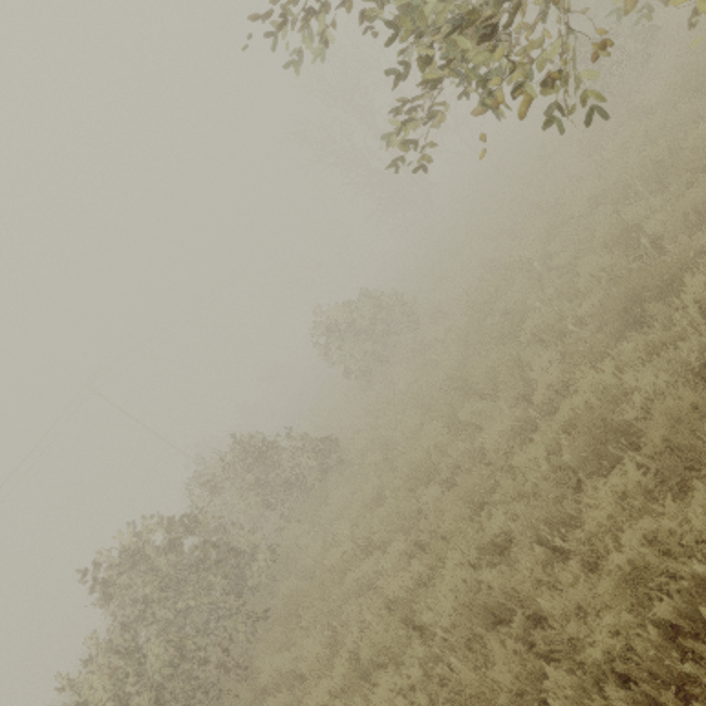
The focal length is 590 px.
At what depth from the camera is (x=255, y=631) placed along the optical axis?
33.9 ft

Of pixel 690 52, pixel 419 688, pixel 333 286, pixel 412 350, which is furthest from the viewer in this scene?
pixel 333 286

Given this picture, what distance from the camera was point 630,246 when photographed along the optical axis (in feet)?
32.6

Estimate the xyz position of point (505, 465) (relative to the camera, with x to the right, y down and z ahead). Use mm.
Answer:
(1816, 1444, 7460)

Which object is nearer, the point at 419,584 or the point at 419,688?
the point at 419,688

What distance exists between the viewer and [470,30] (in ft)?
13.4

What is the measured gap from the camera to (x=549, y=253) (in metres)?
12.4

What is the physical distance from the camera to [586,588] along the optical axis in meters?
4.79

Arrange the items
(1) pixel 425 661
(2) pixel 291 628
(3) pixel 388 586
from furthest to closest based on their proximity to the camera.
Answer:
(2) pixel 291 628
(3) pixel 388 586
(1) pixel 425 661

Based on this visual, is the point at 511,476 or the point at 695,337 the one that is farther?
the point at 511,476

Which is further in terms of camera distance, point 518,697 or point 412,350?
point 412,350

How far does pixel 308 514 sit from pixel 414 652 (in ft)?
25.8

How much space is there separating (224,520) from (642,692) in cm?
1590

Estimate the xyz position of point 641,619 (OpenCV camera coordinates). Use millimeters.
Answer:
(1968, 1884, 4209)

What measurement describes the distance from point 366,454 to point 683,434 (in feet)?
26.3

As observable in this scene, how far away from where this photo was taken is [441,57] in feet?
13.6

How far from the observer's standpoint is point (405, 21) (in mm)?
4170

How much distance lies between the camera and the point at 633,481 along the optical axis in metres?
4.89

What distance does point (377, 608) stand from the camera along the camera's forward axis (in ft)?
24.0

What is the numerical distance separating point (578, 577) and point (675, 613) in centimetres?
99

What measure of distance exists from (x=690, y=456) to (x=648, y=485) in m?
0.43
